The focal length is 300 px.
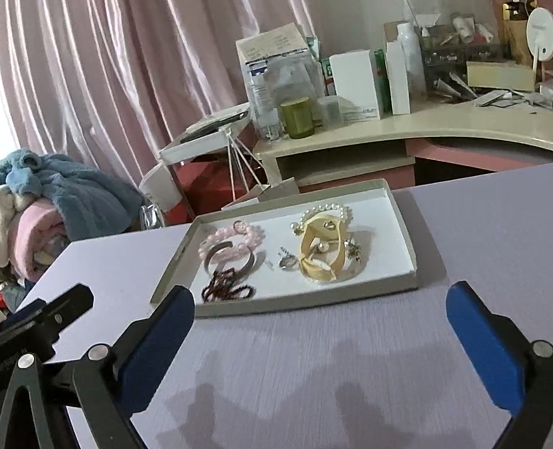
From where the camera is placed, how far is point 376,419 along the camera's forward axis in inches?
7.17

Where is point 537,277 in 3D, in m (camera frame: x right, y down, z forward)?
(0.248, 0.059, 0.210)

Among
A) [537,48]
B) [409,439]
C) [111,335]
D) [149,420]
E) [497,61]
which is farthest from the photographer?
[497,61]

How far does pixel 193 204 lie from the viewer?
0.842 m

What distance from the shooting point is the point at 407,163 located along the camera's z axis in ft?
2.341

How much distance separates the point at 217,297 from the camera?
1.123 feet

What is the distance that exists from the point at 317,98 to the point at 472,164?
42.9cm

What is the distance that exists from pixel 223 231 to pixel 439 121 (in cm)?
56.2

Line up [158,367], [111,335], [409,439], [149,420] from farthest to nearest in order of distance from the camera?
[111,335]
[149,420]
[409,439]
[158,367]

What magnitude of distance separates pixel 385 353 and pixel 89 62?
1.367 m

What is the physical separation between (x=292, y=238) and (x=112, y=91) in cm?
105.1

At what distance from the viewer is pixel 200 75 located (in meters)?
0.958

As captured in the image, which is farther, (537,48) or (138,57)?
(138,57)

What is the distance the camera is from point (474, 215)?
1.034ft

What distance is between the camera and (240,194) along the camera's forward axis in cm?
78.5

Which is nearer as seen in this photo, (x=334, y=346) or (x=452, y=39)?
(x=334, y=346)

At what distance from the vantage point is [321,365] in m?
0.239

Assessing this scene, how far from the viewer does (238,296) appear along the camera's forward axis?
339mm

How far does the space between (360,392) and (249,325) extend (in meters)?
0.134

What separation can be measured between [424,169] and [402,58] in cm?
31.0

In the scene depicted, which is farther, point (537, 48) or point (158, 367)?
point (537, 48)

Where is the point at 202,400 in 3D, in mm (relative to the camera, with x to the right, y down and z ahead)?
(-73, 161, 240)

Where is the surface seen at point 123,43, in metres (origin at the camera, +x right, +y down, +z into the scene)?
(-0.585, -0.631, 0.859)
